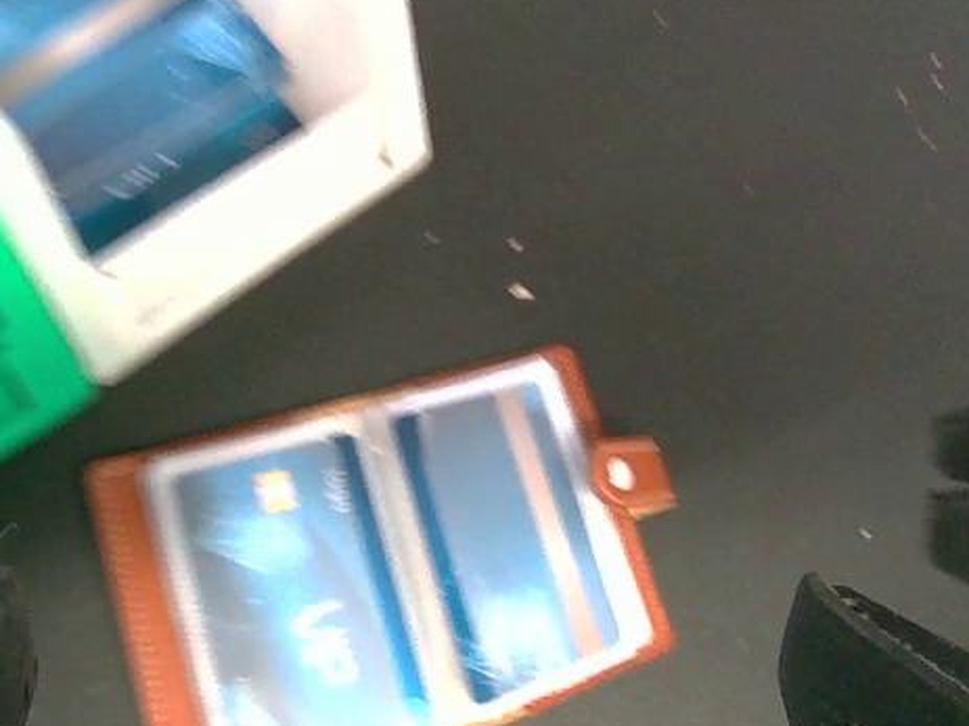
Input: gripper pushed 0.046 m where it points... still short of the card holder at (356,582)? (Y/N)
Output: Y
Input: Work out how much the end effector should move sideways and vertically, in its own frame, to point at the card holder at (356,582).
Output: 0.015 m to the left; 0.086 m down
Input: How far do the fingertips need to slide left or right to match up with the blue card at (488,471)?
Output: 0.023 m to the right
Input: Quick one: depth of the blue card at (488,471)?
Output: 0.250 m
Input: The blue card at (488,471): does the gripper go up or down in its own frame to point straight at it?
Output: down
